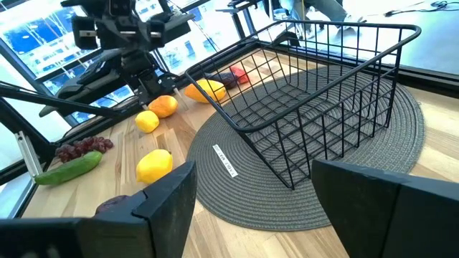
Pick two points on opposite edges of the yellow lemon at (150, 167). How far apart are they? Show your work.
Physical size ≈ 6.5 cm
Endpoints: (137, 177), (170, 155)
Size in the image = √((170 − 137)² + (177 − 155)²) = 40 px
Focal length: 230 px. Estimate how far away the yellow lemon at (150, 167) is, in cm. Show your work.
Distance = focal length × physical size ÷ size in the image = 230 × 6.5 ÷ 40 = 37.4 cm
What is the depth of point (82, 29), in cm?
44.6
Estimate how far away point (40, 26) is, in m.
2.971
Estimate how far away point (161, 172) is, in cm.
38.8
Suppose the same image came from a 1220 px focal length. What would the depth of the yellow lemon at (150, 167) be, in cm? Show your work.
Distance = focal length × physical size ÷ size in the image = 1220 × 6.5 ÷ 40 = 198.2 cm
